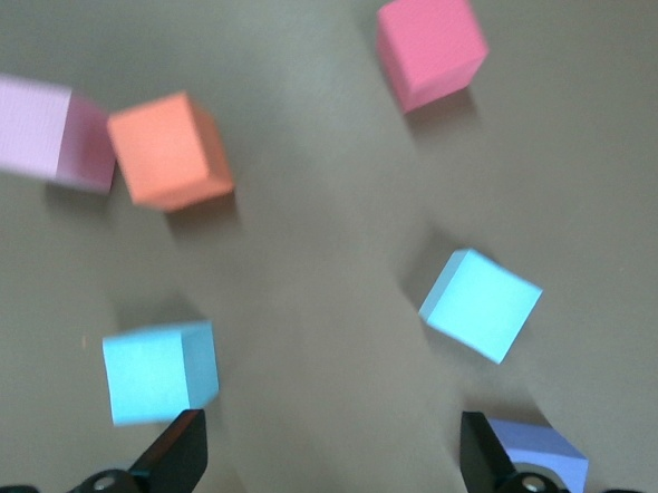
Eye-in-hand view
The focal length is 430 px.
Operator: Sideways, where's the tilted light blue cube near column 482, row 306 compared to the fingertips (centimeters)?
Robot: 9.7 centimeters to the right to line up with the tilted light blue cube near column 482, row 306.
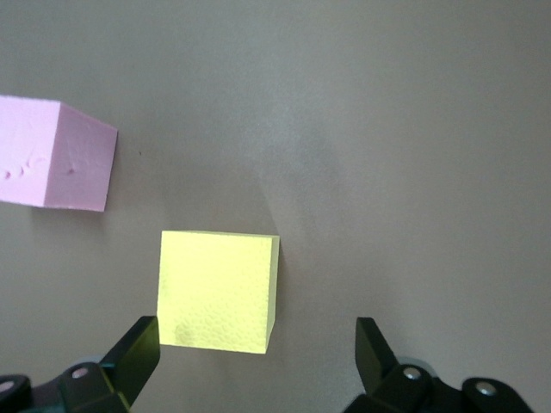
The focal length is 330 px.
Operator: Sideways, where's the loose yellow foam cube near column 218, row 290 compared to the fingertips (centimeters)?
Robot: 2.2 centimeters to the left to line up with the loose yellow foam cube near column 218, row 290.
